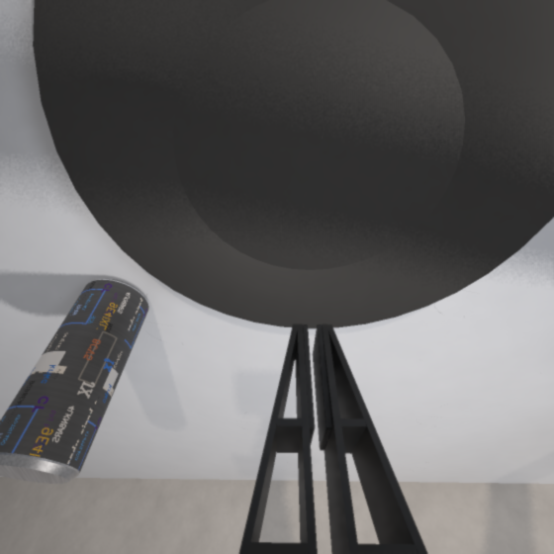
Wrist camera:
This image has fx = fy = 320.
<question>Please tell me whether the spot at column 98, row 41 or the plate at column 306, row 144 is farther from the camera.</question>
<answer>The plate at column 306, row 144, I'd say.</answer>
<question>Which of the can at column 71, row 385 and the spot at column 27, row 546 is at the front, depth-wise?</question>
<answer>The can at column 71, row 385 is in front.</answer>
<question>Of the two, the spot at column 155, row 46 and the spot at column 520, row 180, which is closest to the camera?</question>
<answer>The spot at column 155, row 46 is the nearer one.</answer>
